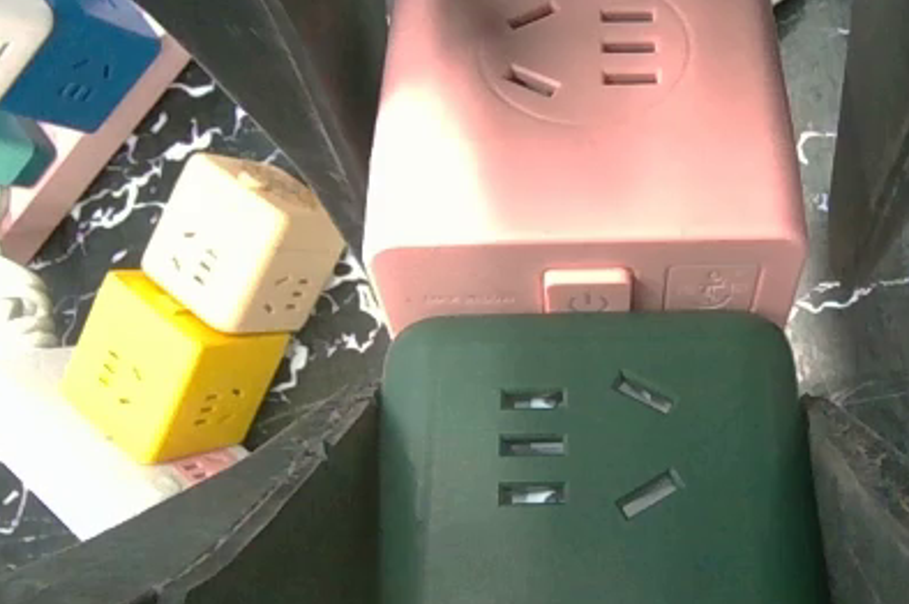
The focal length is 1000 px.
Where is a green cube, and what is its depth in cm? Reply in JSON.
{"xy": [594, 529], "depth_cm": 12.0}
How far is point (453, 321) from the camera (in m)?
0.132
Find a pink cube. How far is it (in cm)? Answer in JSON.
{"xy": [582, 114], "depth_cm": 13.4}
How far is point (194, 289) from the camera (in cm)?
40.7
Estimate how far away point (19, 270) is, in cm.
46.8
